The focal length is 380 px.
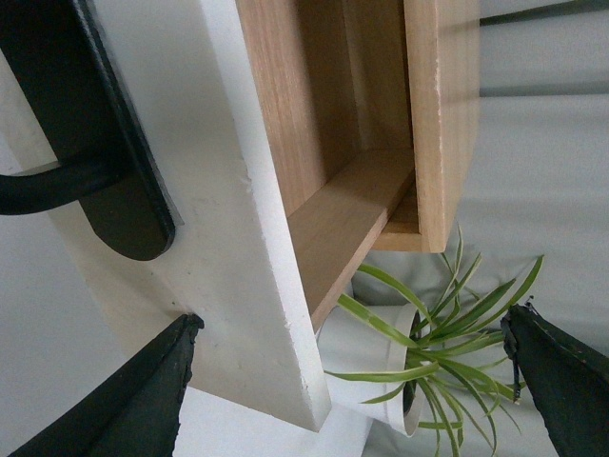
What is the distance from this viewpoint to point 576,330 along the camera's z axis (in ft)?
1.587

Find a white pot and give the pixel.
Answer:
(382, 405)

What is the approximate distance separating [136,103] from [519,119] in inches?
16.74

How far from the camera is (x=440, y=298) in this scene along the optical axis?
0.527 metres

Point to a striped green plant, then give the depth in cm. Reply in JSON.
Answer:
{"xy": [429, 353], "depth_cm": 47.3}

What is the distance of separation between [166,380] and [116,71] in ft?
0.208

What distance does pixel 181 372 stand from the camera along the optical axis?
89 millimetres

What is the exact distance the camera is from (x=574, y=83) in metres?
0.360

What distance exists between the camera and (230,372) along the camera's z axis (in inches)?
4.18

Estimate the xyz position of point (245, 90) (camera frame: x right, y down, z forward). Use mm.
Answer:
(-10, -25, 66)

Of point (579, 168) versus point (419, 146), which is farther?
point (579, 168)

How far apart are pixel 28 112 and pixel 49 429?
0.067 meters

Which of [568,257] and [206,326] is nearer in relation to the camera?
[206,326]

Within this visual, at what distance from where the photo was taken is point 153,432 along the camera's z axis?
0.079 meters

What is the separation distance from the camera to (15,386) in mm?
205

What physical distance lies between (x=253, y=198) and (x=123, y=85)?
32mm

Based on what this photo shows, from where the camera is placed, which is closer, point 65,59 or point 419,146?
point 65,59

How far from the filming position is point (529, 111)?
0.387m

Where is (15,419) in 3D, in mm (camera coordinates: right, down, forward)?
(-158, 102, 206)
